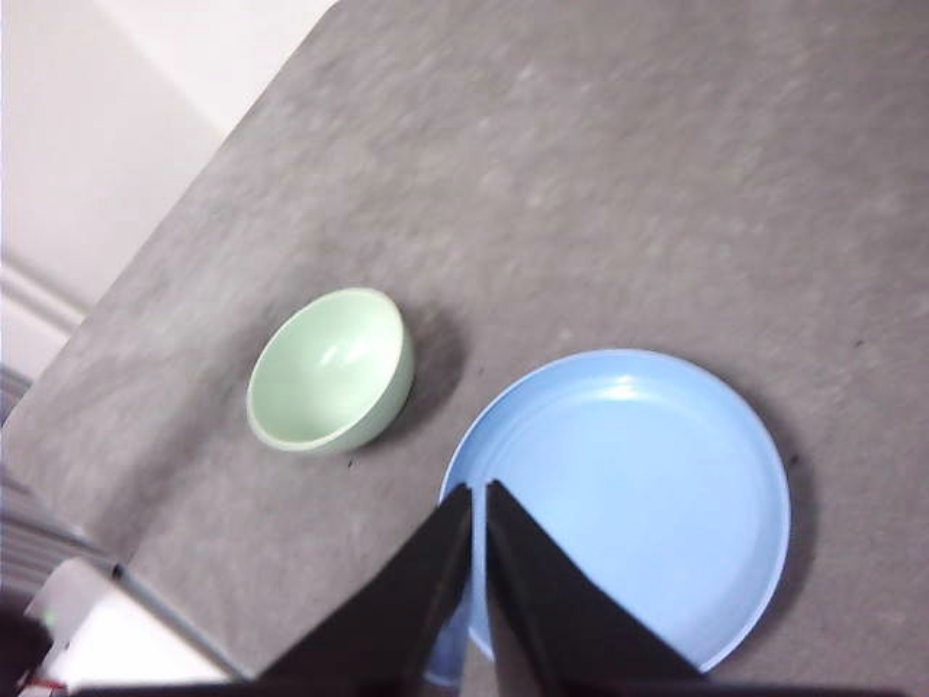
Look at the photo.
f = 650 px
What distance is the plate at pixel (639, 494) from the camera at?
Answer: 38.1 cm.
need to line the fingers up with the bowl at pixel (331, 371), which way, left or right?
Answer: Left.
Lateral offset, tool tip to the plate?
Answer: Right 9.4 cm.
How far forward until the jaws are level with the bowl?
Answer: 40.4 cm.
